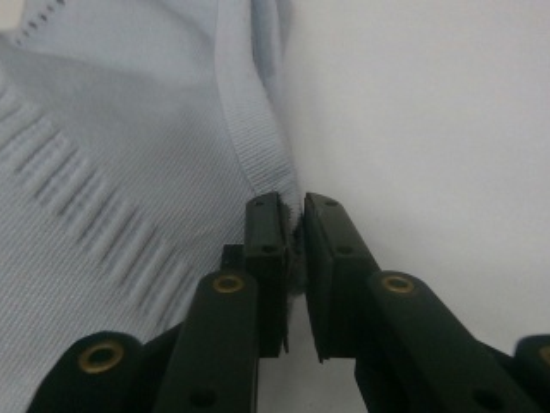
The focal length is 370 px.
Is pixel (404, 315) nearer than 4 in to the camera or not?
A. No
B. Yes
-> B.
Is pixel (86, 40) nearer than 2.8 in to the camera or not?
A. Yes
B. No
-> B.
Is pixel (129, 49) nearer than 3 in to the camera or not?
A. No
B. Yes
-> A.
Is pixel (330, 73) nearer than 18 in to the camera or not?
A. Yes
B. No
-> A.
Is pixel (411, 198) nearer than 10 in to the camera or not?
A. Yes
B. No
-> A.
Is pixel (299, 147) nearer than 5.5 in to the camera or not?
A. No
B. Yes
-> A.
